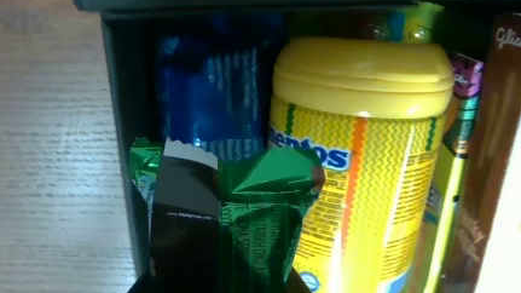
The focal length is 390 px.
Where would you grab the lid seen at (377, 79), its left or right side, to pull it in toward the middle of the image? left
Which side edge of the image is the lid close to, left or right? right
